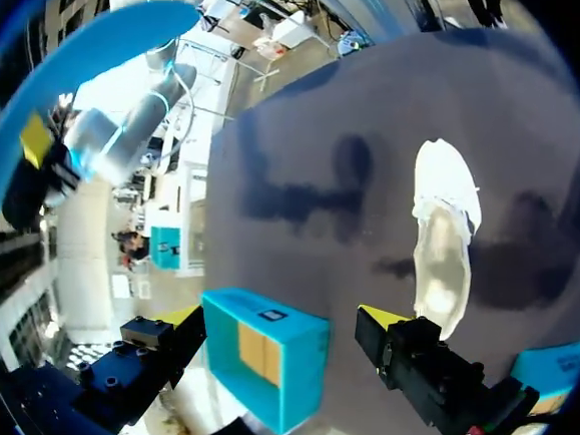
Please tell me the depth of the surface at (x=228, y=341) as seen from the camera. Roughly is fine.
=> Approx. 0.6 metres
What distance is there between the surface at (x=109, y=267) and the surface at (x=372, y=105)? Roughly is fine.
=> Approx. 7.7 metres
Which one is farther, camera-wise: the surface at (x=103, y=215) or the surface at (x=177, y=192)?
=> The surface at (x=103, y=215)
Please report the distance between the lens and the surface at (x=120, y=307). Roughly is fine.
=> Approx. 5.0 metres
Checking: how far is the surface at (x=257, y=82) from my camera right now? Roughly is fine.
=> Approx. 2.1 metres
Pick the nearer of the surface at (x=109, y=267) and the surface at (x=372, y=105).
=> The surface at (x=372, y=105)
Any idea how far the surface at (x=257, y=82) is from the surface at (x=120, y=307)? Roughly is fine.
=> Approx. 7.6 metres
